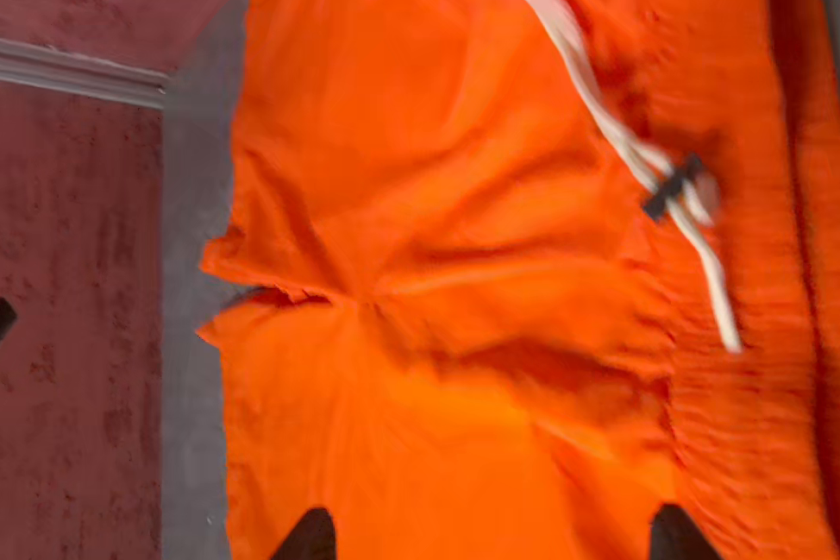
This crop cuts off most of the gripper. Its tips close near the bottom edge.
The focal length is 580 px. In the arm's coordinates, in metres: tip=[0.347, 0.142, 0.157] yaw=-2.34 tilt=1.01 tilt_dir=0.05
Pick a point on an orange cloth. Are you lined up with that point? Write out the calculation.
Orange cloth: at (486, 385)
Spot straight below the gripper: (778, 434)
Offset right in the picture ≈ -0.127 m
Offset up in the picture ≈ 0.002 m
Picture right, in the arm's axes = (cos(yaw), sin(yaw)) = (cos(-2.34), sin(-2.34)) = (-0.696, -0.718)
Picture up, in the arm's axes = (-sin(yaw), cos(yaw)) = (0.718, -0.696)
Move = offset right × picture right + offset up × picture up = -0.127 × (-0.696, -0.718) + 0.002 × (0.718, -0.696) = (0.090, 0.090) m
New position = tip + move = (0.347, 0.142) + (0.090, 0.090) = (0.437, 0.232) m
Distance to move = √(0.090² + 0.090²) = 0.127 m
Lined up (within 0.02 m)? 0.127 ≥ 0.02, so no
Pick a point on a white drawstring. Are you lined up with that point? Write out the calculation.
White drawstring: at (647, 162)
Spot straight below the gripper: (778, 434)
Offset right in the picture ≈ -0.036 m
Offset up in the picture ≈ 0.082 m
Picture right, in the arm's axes = (cos(yaw), sin(yaw)) = (cos(-2.34), sin(-2.34)) = (-0.696, -0.718)
Picture up, in the arm's axes = (-sin(yaw), cos(yaw)) = (0.718, -0.696)
Move = offset right × picture right + offset up × picture up = -0.036 × (-0.696, -0.718) + 0.082 × (0.718, -0.696) = (0.084, -0.031) m
New position = tip + move = (0.347, 0.142) + (0.084, -0.031) = (0.431, 0.111) m
Distance to move = √(0.084² + (-0.031)²) = 0.090 m
Lined up (within 0.02 m)? 0.090 ≥ 0.02, so no
